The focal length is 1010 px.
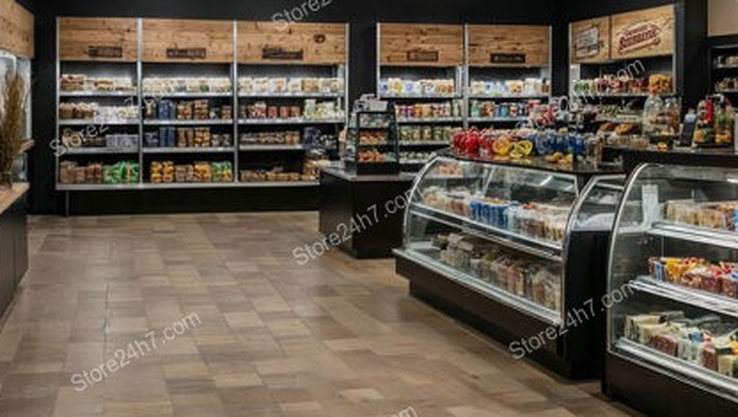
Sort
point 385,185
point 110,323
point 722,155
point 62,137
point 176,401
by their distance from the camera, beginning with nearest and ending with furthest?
point 722,155 → point 176,401 → point 110,323 → point 385,185 → point 62,137

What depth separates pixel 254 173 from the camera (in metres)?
13.4

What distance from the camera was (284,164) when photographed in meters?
13.7

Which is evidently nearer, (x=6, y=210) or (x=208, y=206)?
(x=6, y=210)

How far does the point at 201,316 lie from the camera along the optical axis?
23.3 feet

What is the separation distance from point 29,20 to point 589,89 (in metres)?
6.70

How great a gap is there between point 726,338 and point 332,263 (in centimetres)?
525

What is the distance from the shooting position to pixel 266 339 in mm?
6419

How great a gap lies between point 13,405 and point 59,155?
27.2ft

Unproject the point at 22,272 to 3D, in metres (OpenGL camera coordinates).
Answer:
(-2.67, -0.49, -8.11)

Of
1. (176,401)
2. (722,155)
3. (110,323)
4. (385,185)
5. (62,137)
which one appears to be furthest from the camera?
(62,137)

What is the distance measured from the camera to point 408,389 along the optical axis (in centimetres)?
525

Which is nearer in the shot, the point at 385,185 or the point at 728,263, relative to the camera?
the point at 728,263

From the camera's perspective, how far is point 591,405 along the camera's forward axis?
489 cm

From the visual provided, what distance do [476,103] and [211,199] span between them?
3.74 metres

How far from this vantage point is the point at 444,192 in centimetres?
747

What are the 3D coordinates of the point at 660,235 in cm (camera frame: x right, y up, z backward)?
(141, -13, -483)

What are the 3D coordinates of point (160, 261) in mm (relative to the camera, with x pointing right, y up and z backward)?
(-1878, -477, -9406)

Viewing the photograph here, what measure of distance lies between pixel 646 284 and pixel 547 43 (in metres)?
9.57

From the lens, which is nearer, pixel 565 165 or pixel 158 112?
pixel 565 165

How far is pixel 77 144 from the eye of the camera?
1300cm

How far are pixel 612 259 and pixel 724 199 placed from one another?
61 centimetres

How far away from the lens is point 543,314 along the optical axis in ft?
18.1
